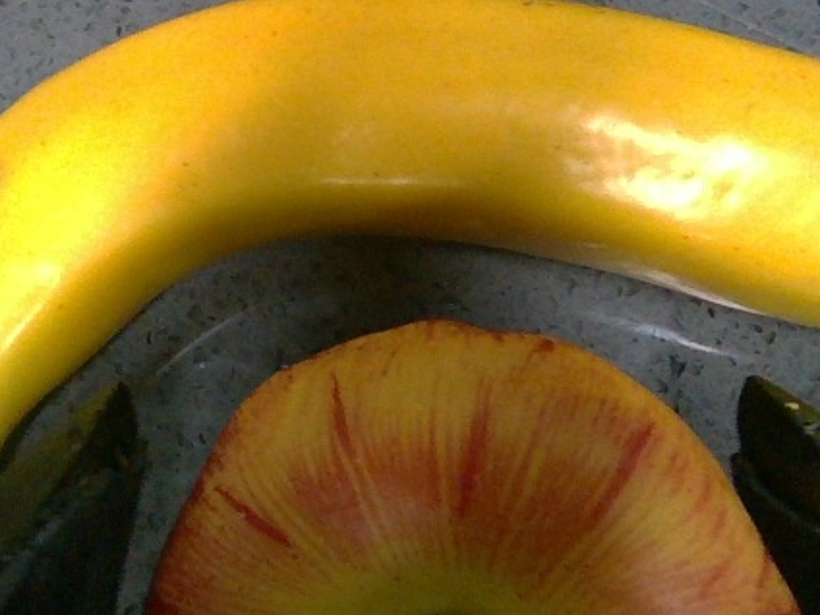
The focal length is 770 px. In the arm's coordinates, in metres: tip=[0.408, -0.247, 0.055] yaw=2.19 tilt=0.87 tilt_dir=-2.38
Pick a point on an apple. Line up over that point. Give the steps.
Apple: pixel (470, 528)
Going straight down, the gripper lands at: (420, 391)
Error right in the image ≈ 0.006 m
Error up in the image ≈ -0.015 m
Image right, in the arm's axes = (cos(yaw), sin(yaw)) = (cos(2.19), sin(2.19)) = (-0.580, 0.814)
Image up, in the arm's axes = (-sin(yaw), cos(yaw)) = (-0.814, -0.580)
Move = error right × image right + error up × image up = 0.006 × (-0.580, 0.814) + (-0.015) × (-0.814, -0.580) = (0.009, 0.014) m
Goal = tip + move = (0.408, -0.247) + (0.009, 0.014) = (0.417, -0.233) m
Distance to move = √(0.009² + 0.014²) = 0.017 m
Lined up already (within 0.02 m)? 0.017 < 0.02, so yes
